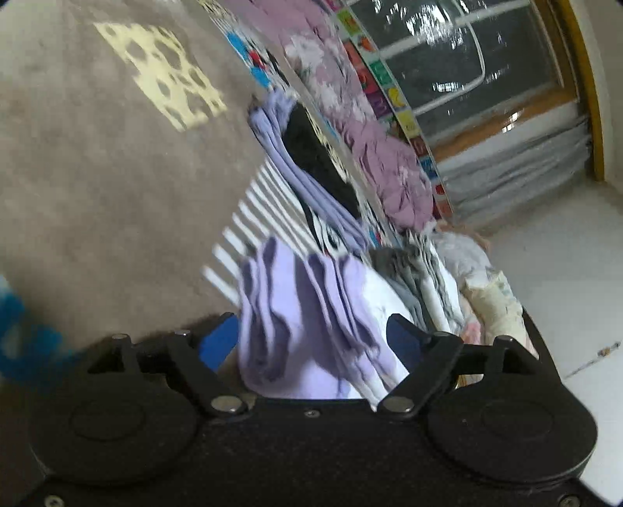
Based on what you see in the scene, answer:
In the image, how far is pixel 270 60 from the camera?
67.6 centimetres

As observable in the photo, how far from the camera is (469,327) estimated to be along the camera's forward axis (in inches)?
37.25

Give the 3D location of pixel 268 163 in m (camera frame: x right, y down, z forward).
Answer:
(-0.052, -0.102, 0.323)

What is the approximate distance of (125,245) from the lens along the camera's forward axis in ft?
0.379

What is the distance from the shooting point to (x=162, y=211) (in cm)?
14.7

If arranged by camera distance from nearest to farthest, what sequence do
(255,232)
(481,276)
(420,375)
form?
(420,375), (255,232), (481,276)

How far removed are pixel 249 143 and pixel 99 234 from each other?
0.230 metres

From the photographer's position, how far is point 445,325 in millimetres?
553

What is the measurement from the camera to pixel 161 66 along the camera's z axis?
7.82 inches

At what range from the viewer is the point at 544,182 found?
1570 millimetres

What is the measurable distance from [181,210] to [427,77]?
171.6 cm

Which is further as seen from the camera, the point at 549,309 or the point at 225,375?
the point at 549,309

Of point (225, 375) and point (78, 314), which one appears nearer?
point (78, 314)

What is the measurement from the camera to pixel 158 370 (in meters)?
0.081

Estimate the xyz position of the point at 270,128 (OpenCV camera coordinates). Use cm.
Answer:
(-5.2, -15.2, 33.4)

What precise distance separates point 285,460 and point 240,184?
0.758 feet

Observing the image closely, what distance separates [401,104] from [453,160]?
0.522 meters

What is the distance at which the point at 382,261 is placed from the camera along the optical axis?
1.860ft

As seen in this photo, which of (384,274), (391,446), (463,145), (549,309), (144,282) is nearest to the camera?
(391,446)

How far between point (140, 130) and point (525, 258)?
2.137 m

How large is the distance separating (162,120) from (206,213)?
0.268 ft

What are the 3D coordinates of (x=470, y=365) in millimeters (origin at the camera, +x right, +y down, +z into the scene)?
(56, 40, 85)

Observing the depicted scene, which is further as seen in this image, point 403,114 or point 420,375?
point 403,114
